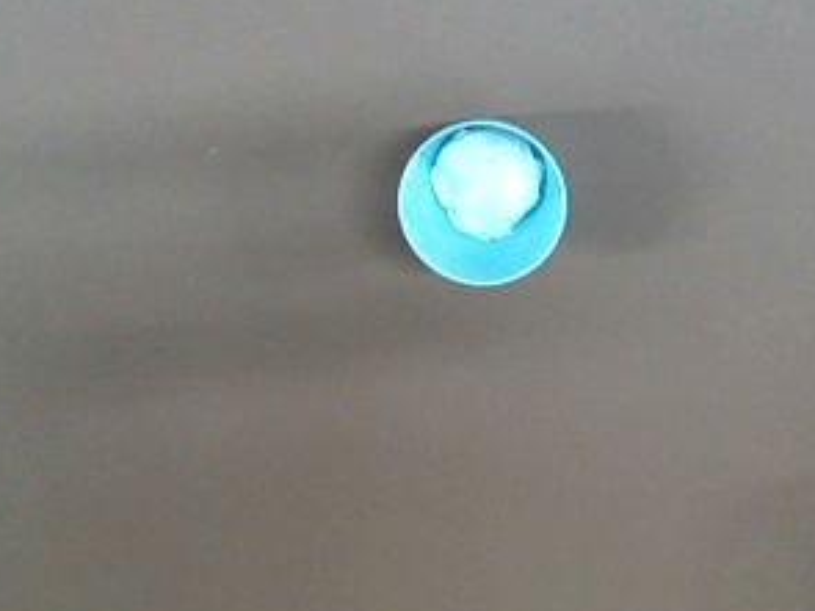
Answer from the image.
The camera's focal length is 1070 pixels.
A gripper closing on the paler cup located at [484, 200] needs an opening of about 8.5 cm.
